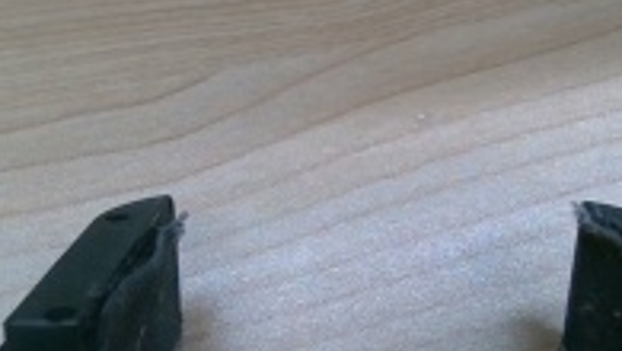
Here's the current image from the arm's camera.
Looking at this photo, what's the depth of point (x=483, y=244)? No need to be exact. Roughly 12 cm from the viewpoint.
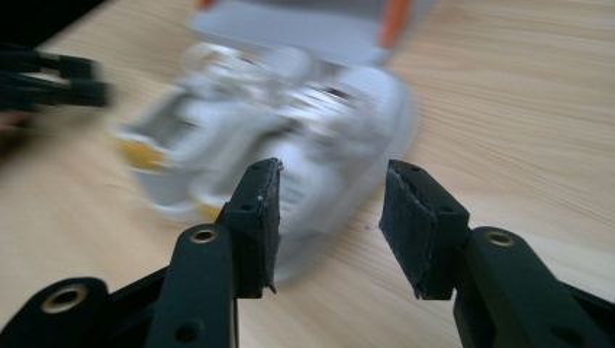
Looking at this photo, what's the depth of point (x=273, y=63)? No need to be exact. Roughly 22 cm from the viewpoint.
